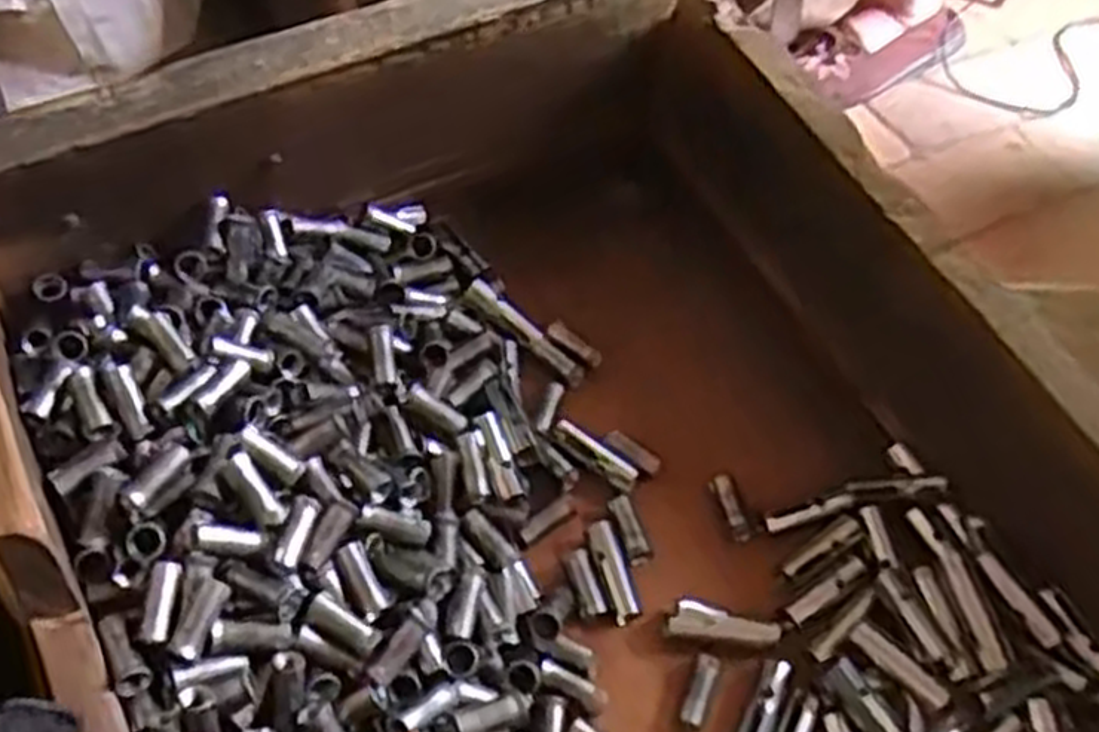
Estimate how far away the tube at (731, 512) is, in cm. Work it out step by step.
Edges: (717, 474), (745, 542)
Actual size ≈ 2.8 cm
Apparent size = √((745 − 717)² + (542 − 474)²) = 74 px
Focal length ≈ 1130 px
Depth = focal length × actual size / apparent size = 1130 × 2.8 / 74 = 42.8 cm
